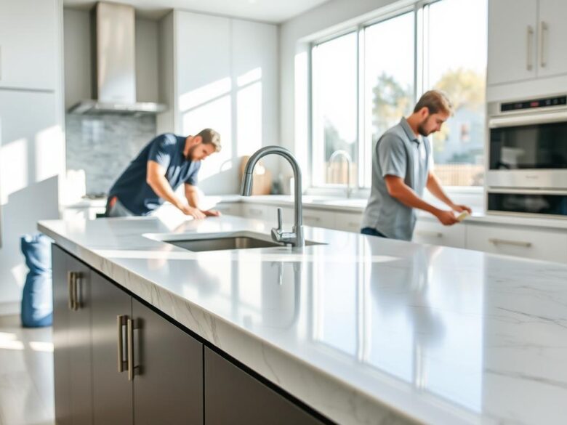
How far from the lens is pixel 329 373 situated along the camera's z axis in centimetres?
65

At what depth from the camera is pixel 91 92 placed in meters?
5.42

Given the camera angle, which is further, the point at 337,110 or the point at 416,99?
the point at 337,110

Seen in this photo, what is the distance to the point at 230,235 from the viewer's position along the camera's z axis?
230 centimetres

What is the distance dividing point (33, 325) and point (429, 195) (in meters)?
2.91

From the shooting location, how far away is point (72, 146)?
535 centimetres

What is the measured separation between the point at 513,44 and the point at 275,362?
2935 millimetres

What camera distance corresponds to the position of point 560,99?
9.72 ft

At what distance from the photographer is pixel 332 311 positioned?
942mm

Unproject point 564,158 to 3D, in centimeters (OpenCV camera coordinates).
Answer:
(139, -27, 298)

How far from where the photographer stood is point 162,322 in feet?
4.03

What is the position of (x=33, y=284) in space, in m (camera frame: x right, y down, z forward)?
(-1.71, 0.49, 4.09)

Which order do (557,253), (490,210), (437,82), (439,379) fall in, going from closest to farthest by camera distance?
(439,379) → (557,253) → (490,210) → (437,82)

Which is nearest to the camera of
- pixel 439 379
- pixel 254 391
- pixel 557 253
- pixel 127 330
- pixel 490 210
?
pixel 439 379

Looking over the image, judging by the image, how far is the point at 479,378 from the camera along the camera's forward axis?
627mm

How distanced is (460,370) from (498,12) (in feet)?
10.1

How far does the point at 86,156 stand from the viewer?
541 cm

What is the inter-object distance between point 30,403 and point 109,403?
1.39 m

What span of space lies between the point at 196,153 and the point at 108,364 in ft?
6.49

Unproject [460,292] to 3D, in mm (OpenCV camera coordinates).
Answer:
(322, 146, 1094)

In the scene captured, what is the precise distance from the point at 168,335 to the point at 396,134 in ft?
6.63

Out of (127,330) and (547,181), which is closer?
(127,330)

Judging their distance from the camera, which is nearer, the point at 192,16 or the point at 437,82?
the point at 437,82
